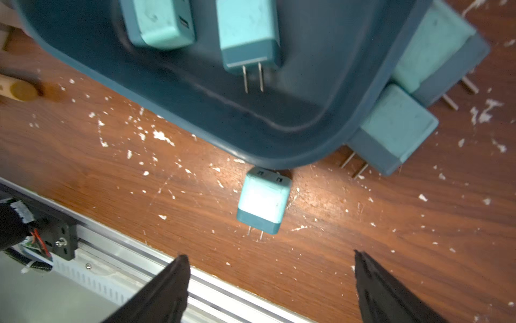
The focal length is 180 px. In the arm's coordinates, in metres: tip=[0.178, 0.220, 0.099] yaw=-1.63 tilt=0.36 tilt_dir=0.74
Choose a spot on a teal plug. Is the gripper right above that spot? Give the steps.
Teal plug: pixel (266, 190)
Spot straight below the gripper: (290, 199)
Offset right in the image ≈ -0.018 m
Offset up in the image ≈ 0.018 m
Image right, in the arm's axes = (cos(yaw), sin(yaw)) = (cos(-1.63), sin(-1.63)) = (-0.059, -0.998)
Image up, in the arm's axes = (-sin(yaw), cos(yaw)) = (0.998, -0.059)
Move = offset right × image right + offset up × image up = -0.018 × (-0.059, -0.998) + 0.018 × (0.998, -0.059) = (0.019, 0.017) m
New position = tip + move = (0.178, 0.220) + (0.019, 0.017) = (0.197, 0.237) m
Distance to move = √(0.019² + 0.017²) = 0.025 m
Lined up (within 0.02 m)? 0.025 ≥ 0.02, so no
